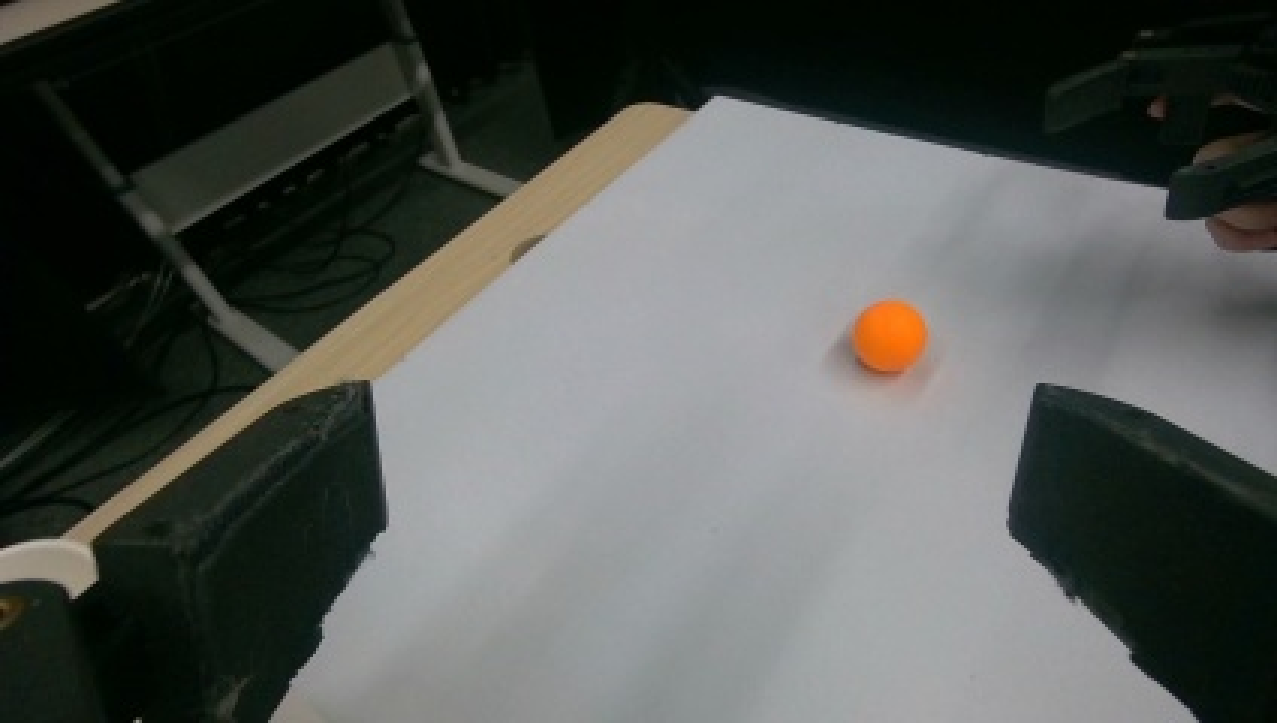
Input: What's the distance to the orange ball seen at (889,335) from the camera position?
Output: 35.7cm
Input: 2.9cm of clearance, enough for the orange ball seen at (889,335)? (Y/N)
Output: N
